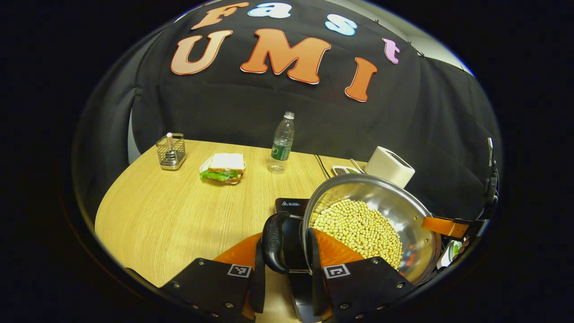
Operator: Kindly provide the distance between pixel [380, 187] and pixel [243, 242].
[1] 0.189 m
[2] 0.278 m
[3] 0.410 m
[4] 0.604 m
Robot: 2
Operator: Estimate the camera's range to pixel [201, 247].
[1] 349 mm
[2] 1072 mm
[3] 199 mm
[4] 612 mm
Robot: 3
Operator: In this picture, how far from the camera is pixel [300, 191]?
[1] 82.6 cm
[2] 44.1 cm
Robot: 2
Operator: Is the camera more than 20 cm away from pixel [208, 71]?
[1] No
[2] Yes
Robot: 2
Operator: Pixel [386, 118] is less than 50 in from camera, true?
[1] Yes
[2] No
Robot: 1
